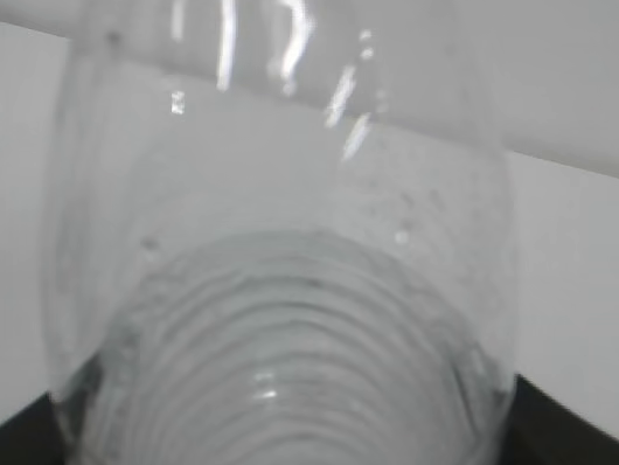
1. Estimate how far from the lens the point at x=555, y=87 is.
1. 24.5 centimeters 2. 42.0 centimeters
2
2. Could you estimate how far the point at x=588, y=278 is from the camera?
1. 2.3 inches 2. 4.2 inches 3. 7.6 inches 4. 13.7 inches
4
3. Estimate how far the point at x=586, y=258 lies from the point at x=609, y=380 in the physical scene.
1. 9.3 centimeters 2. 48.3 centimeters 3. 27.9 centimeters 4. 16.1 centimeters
1
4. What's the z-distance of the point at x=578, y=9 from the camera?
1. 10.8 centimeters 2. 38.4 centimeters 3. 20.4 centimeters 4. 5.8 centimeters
2
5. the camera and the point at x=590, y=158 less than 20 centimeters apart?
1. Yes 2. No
2
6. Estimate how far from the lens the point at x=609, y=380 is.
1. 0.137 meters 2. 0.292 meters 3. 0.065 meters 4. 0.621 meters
2
